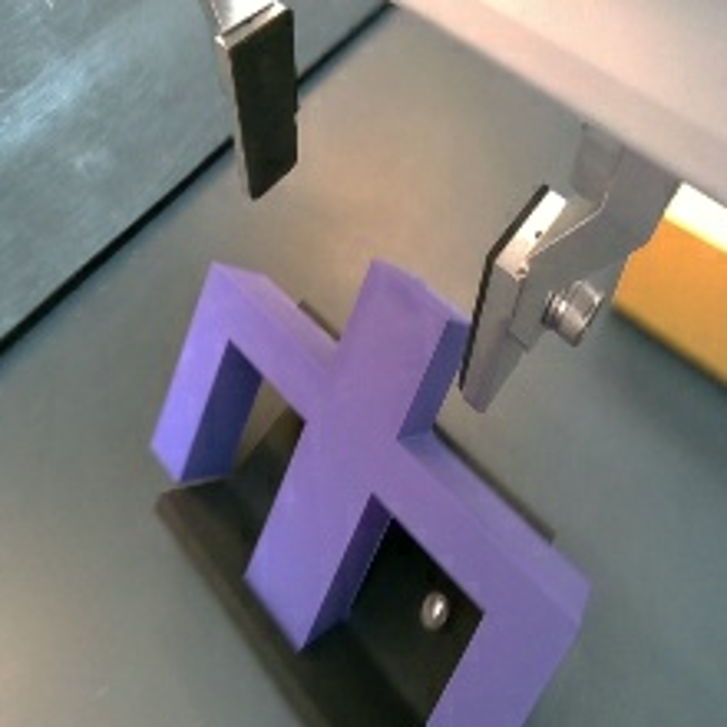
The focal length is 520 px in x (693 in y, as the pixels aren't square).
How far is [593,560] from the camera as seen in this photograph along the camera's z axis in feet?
0.70

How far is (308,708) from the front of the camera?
6.35 inches

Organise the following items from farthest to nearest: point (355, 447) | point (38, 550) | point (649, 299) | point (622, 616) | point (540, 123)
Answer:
1. point (540, 123)
2. point (649, 299)
3. point (38, 550)
4. point (622, 616)
5. point (355, 447)

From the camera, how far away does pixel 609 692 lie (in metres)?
0.19

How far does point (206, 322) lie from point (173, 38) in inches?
7.71

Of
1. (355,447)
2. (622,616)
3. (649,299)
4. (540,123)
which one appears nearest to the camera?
(355,447)

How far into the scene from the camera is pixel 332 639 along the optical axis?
0.624 ft

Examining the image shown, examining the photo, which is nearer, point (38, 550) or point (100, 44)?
point (38, 550)

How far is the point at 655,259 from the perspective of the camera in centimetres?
23.6

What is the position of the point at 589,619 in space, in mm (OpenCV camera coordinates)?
(89, 75, 205)

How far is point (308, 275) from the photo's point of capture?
29.1cm

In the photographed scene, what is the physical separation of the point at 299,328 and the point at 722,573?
0.598 feet

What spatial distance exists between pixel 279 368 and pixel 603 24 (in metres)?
0.14

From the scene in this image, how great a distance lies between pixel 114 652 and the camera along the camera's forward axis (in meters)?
0.21

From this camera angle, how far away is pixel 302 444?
0.582 feet

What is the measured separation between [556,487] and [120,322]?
0.23m

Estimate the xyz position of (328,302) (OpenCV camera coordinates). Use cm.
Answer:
(-1.9, -2.5, 28.2)

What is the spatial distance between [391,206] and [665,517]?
18.5cm

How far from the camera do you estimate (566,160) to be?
12.53 inches

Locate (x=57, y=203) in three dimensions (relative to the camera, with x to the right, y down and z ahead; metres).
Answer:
(-0.176, -0.069, 0.286)

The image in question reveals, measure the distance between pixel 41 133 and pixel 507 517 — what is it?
0.957ft

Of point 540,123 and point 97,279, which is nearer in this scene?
point 97,279

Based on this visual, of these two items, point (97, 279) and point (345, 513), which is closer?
point (345, 513)
